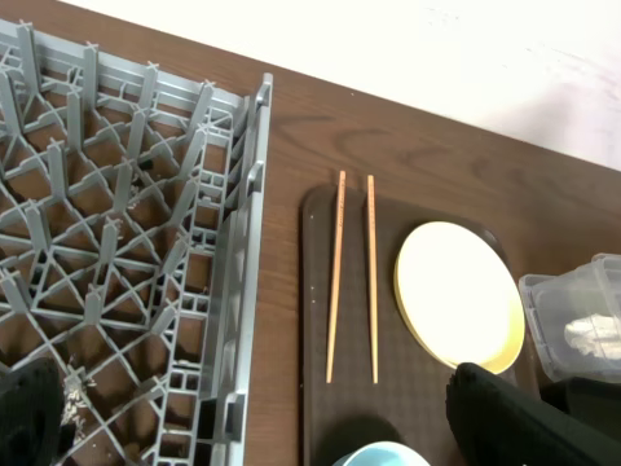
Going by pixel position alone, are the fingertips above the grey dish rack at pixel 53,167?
No.
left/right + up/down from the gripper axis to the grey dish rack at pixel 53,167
Left: 16.4 centimeters / down: 2.8 centimeters.
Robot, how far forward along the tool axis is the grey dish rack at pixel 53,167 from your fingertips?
About 25.5 centimeters.
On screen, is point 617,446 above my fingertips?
No.
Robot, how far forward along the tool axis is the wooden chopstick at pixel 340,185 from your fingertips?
About 40.5 centimeters.
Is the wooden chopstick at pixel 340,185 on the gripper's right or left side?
Right.
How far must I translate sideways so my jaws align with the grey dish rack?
Left: 16.4 centimeters.
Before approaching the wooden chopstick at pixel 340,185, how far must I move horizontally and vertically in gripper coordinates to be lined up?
Right: 9.9 centimeters / down: 9.7 centimeters.
